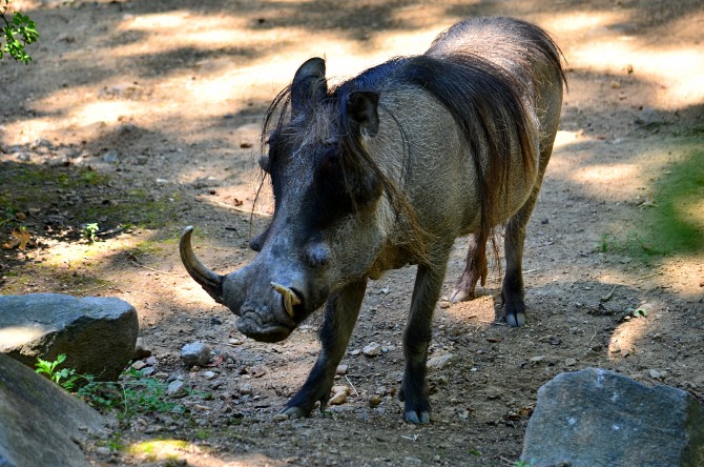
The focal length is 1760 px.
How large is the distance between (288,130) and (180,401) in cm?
153

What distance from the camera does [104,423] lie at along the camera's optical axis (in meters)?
6.61

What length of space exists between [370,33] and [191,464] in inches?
502

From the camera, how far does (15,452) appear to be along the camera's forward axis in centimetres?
501

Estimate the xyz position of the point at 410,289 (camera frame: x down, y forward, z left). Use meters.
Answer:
(0.35, 11.04, -0.36)

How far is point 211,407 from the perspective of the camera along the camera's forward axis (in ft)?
26.5

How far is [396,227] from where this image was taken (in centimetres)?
769

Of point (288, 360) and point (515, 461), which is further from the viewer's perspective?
point (288, 360)

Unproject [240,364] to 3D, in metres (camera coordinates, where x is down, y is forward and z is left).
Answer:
(0.68, 9.22, 0.59)

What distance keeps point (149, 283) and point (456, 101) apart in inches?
114

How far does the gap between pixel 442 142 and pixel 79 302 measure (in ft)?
5.98

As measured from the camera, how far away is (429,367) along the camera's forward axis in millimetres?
9392

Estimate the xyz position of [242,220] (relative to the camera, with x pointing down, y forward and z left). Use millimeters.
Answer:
(-93, 12521, 779)

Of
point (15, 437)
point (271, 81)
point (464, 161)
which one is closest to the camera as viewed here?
point (15, 437)

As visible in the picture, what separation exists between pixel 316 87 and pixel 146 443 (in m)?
1.93

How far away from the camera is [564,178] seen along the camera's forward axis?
44.9ft

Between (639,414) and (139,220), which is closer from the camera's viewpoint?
(639,414)

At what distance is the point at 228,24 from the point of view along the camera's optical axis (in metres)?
19.4

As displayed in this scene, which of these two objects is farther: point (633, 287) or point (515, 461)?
point (633, 287)

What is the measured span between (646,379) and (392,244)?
1834 millimetres

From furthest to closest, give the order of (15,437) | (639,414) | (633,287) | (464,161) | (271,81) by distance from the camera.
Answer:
1. (271,81)
2. (633,287)
3. (464,161)
4. (639,414)
5. (15,437)

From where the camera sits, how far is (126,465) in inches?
231

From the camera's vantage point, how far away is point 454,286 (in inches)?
449
